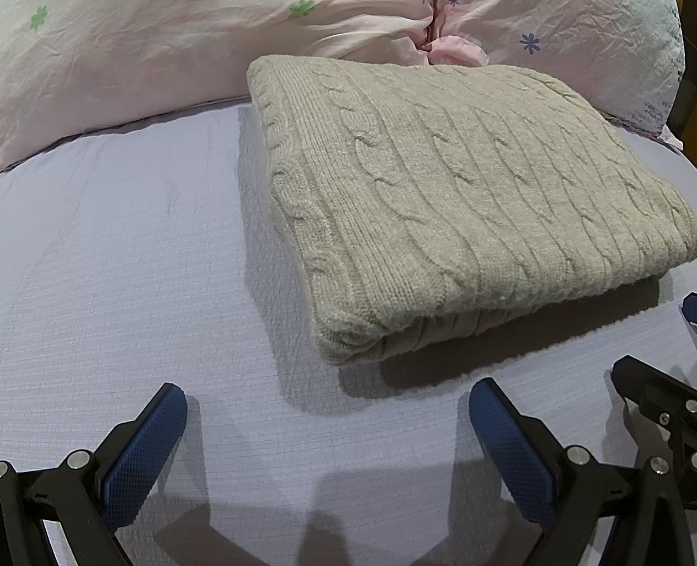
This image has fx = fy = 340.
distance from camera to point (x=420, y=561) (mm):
80
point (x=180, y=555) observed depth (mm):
74
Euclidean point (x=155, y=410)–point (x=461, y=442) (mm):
101
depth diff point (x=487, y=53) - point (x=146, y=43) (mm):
89
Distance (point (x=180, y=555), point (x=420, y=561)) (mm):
78
